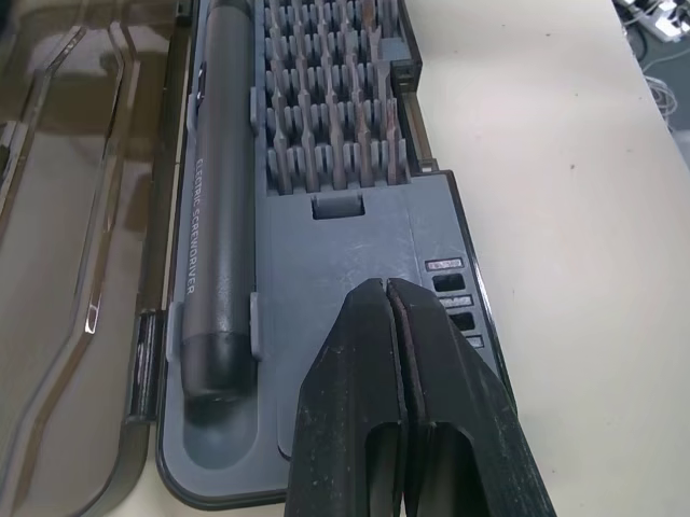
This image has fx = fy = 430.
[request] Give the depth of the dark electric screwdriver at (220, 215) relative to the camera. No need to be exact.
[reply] 100 mm
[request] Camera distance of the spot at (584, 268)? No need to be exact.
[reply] 118 mm
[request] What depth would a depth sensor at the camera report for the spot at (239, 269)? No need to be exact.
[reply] 95 mm
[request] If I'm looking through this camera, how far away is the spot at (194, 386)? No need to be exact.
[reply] 86 mm
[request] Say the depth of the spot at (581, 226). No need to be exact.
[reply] 125 mm
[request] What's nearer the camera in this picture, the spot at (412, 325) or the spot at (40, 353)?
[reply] The spot at (412, 325)
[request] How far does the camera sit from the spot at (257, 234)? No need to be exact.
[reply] 107 mm
